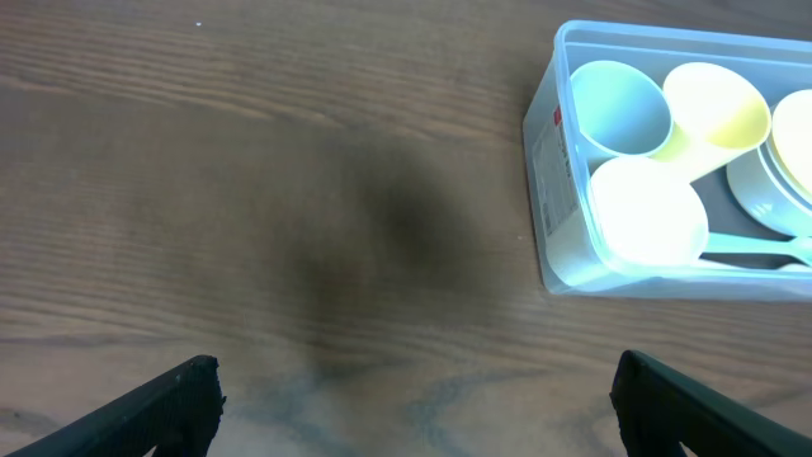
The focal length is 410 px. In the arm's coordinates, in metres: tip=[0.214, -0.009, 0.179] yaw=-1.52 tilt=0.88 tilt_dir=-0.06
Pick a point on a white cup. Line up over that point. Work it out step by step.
White cup: pixel (647, 208)
Going straight down, the gripper lands at: (368, 398)
Error right in the image ≈ 0.156 m
Error up in the image ≈ 0.103 m
Image right, in the arm's axes = (cos(yaw), sin(yaw)) = (cos(-1.52), sin(-1.52)) = (0.051, -0.999)
Image up, in the arm's axes = (-sin(yaw), cos(yaw)) = (0.999, 0.051)
Move = error right × image right + error up × image up = 0.156 × (0.051, -0.999) + 0.103 × (0.999, 0.051) = (0.111, -0.151) m
New position = tip + move = (0.214, -0.009) + (0.111, -0.151) = (0.325, -0.160) m
Length of the move = √(0.111² + (-0.151)²) = 0.187 m
Lined up to begin with (within 0.02 m)? 0.187 ≥ 0.02, so no
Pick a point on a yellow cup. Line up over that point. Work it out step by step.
Yellow cup: pixel (720, 109)
Going straight down, the gripper lands at: (368, 398)
Error right in the image ≈ 0.245 m
Error up in the image ≈ 0.196 m
Image right, in the arm's axes = (cos(yaw), sin(yaw)) = (cos(-1.52), sin(-1.52)) = (0.051, -0.999)
Image up, in the arm's axes = (-sin(yaw), cos(yaw)) = (0.999, 0.051)
Move = error right × image right + error up × image up = 0.245 × (0.051, -0.999) + 0.196 × (0.999, 0.051) = (0.208, -0.235) m
New position = tip + move = (0.214, -0.009) + (0.208, -0.235) = (0.422, -0.244) m
Length of the move = √(0.208² + (-0.235)²) = 0.314 m
Lined up to begin with (within 0.02 m)? 0.314 ≥ 0.02, so no
